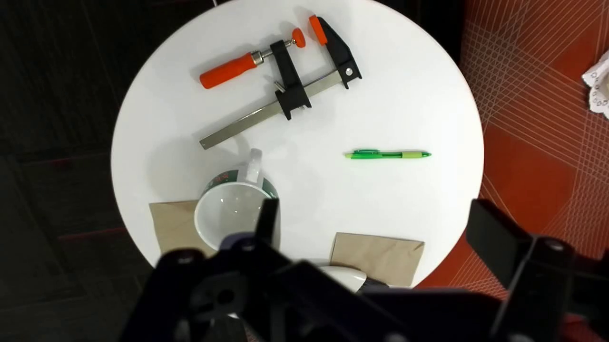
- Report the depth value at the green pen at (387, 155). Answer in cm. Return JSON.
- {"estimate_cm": 55.6}
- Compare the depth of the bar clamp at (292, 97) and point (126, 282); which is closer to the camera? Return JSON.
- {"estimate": "bar clamp at (292, 97)"}
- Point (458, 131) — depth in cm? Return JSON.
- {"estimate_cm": 55.3}
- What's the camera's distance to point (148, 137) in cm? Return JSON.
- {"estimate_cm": 52.5}
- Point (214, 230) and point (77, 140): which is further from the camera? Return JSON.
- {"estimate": "point (77, 140)"}
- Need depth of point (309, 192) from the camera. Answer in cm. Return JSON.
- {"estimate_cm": 57.9}
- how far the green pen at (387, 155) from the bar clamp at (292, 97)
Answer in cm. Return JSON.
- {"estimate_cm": 18.0}
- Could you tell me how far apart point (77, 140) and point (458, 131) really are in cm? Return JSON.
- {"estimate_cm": 136.8}
